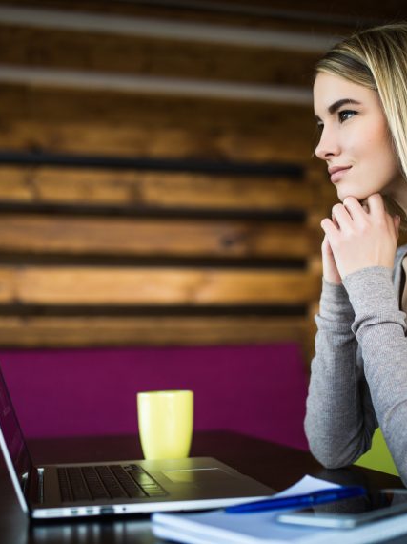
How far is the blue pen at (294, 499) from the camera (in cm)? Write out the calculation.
Edges: (227, 513), (364, 490)
Real size parallel to the image plane ≈ 11.6 cm
Size in pixels = √((364 - 227)² + (513 - 490)²) = 139 px
Focal length ≈ 760 px
Depth = focal length × real size / size in pixels = 760 × 11.6 / 139 = 63.4 cm
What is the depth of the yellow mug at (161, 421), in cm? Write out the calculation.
Edges: (165, 390), (165, 459)
Real size parallel to the image plane ≈ 9.7 cm
Size in pixels = 459 - 390 = 69 px
Depth = focal length × real size / size in pixels = 760 × 9.7 / 69 = 106.8 cm
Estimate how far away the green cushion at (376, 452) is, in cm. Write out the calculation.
Edges: (378, 428), (356, 465)
Real size parallel to the image plane ≈ 8.2 cm
Size in pixels = √((378 - 356)² + (465 - 428)²) = 43 px
Depth = focal length × real size / size in pixels = 760 × 8.2 / 43 = 144.9 cm
